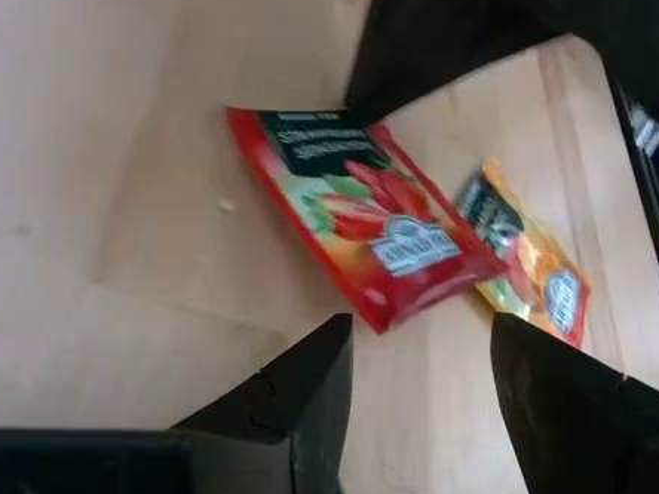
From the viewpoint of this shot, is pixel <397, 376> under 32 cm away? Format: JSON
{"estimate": true}
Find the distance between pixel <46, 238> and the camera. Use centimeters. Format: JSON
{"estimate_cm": 10.1}
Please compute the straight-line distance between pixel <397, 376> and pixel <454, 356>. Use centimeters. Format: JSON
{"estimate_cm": 2.6}
